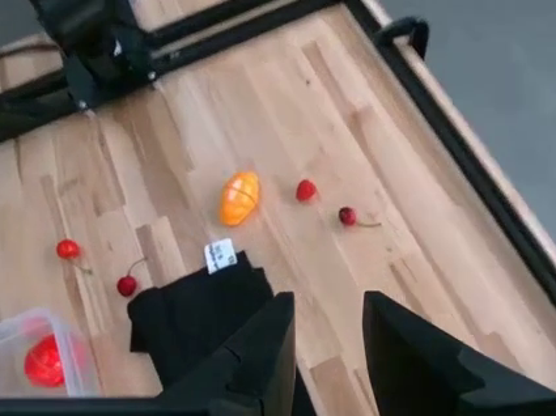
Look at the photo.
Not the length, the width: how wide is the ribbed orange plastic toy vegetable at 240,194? 0.045 m
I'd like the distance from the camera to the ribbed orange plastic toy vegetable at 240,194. 0.520 m
